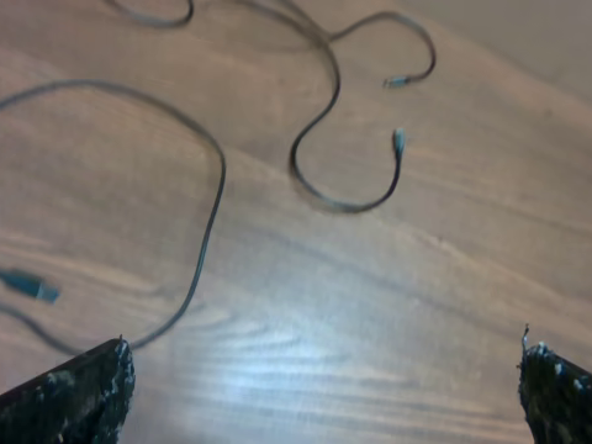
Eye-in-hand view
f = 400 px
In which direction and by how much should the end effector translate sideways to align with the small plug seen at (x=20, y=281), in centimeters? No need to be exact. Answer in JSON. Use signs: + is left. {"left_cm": 26}
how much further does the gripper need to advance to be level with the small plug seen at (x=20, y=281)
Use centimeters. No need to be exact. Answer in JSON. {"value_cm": 20}
